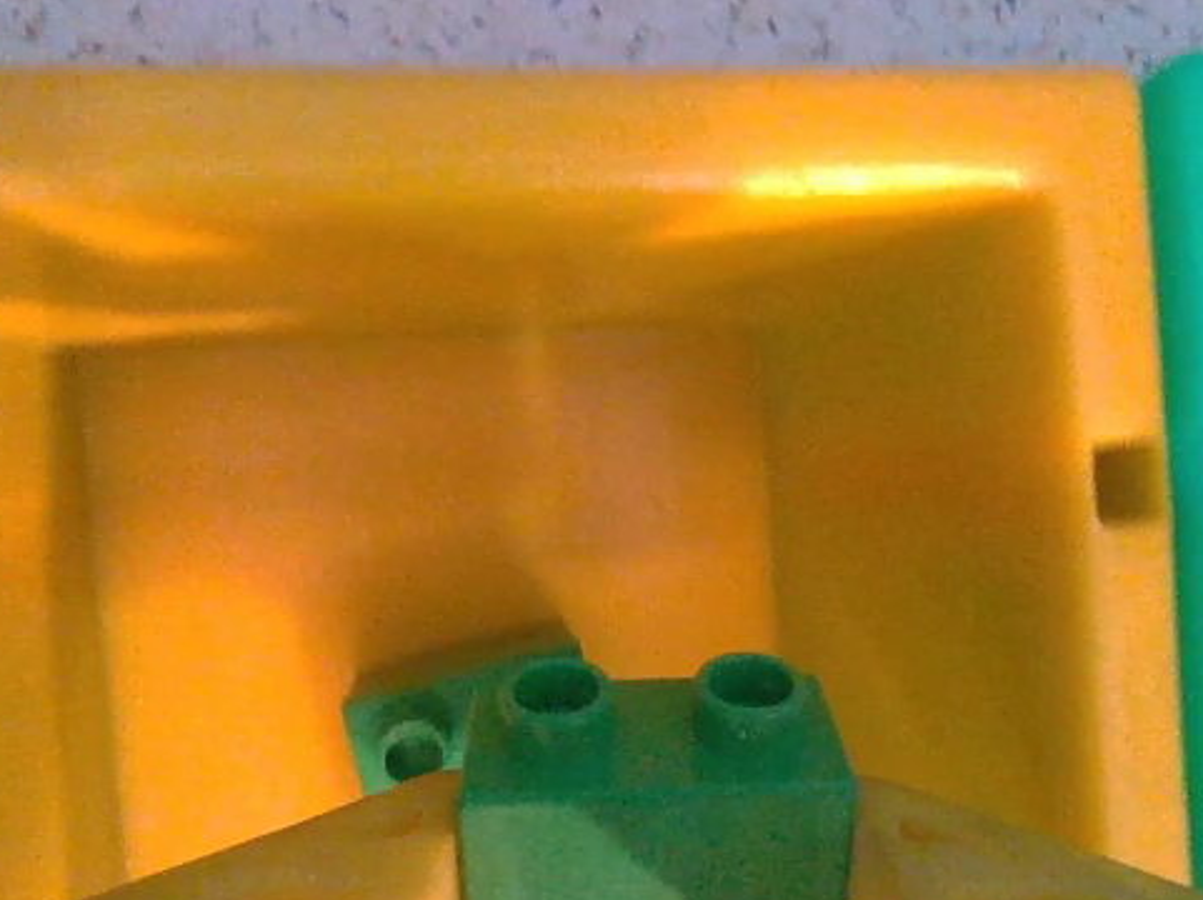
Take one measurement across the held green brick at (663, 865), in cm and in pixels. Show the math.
True size ≈ 3.1 cm
Edge pixels: (461, 865), (851, 865)
Apparent size = 851 - 461 = 390 px
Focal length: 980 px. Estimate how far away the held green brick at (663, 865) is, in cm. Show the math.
Distance from the camera = focal length * true size / apparent size = 980 * 3.1 / 390 = 7.8 cm
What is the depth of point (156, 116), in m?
0.068
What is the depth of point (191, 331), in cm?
12.8
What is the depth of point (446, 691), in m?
0.131
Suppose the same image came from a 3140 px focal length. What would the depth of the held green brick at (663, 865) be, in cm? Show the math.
Distance from the camera = focal length * true size / apparent size = 3140 * 3.1 / 390 = 25.0 cm
